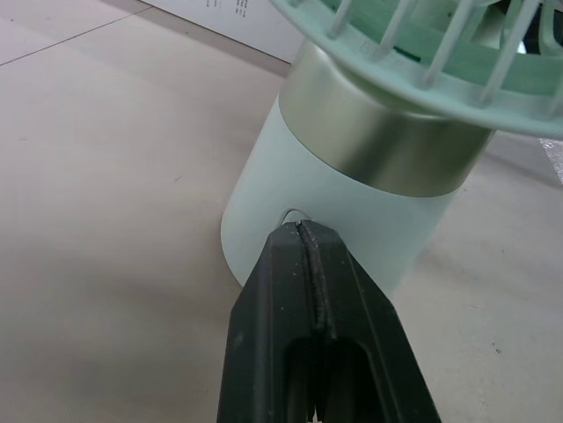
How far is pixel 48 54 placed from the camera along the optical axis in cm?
20.5

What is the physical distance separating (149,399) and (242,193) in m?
0.069

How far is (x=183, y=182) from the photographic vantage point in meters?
0.160

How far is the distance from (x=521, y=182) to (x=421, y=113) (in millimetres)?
223

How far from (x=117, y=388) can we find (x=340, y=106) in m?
0.097

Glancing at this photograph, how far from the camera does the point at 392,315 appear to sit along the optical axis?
64 millimetres

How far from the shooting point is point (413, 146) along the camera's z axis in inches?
3.41

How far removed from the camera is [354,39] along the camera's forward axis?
0.218 feet

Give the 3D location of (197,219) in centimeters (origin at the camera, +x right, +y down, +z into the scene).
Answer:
(-3.5, 0.5, 14.7)

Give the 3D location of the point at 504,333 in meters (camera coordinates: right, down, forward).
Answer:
(0.098, 0.055, 0.148)

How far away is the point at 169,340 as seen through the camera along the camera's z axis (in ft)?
0.354

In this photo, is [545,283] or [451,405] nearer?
[451,405]

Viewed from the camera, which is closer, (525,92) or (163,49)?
(525,92)

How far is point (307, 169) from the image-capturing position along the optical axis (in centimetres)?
9.9

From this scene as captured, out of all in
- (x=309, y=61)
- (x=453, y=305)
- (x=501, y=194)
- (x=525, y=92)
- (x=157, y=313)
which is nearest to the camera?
(x=525, y=92)

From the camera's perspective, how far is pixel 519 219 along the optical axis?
0.214 metres

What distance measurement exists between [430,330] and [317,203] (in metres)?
0.082

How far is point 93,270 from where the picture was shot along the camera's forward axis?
11.8 centimetres

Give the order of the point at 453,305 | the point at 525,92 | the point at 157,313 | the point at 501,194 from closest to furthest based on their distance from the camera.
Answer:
the point at 525,92 < the point at 157,313 < the point at 453,305 < the point at 501,194

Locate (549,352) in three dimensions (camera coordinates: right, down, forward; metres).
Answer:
(0.117, 0.063, 0.147)

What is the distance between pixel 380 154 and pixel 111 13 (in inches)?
10.68

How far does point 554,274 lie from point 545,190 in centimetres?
9.4

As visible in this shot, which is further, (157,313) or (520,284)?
(520,284)
